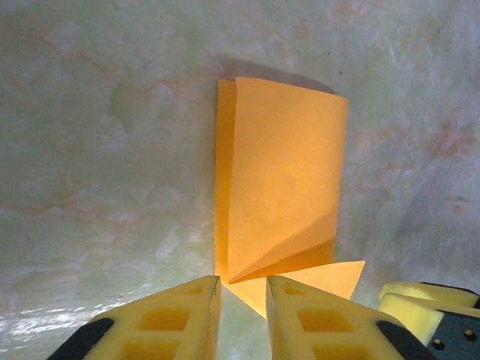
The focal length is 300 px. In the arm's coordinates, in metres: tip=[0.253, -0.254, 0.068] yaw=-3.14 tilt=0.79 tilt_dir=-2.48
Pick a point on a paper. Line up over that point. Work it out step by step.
Paper: pixel (280, 131)
Going straight down, the gripper lands at: (170, 236)
Error right in the picture ≈ 0.060 m
Error up in the picture ≈ 0.053 m
Picture right, in the arm's axes = (cos(yaw), sin(yaw)) = (cos(-3.14), sin(-3.14)) = (-1.000, -0.002)
Picture up, in the arm's axes = (-sin(yaw), cos(yaw)) = (0.002, -1.000)
Move = error right * picture right + error up * picture up = 0.060 * (-1.000, -0.002) + 0.053 * (0.002, -1.000) = (-0.060, -0.053) m
Target = tip + move = (0.253, -0.254) + (-0.060, -0.053) = (0.193, -0.307) m
Distance to move = sqrt((-0.060)^2 + (-0.053)^2) = 0.080 m
Lined up to begin with (within 0.02 m)? 0.080 >= 0.02, so no
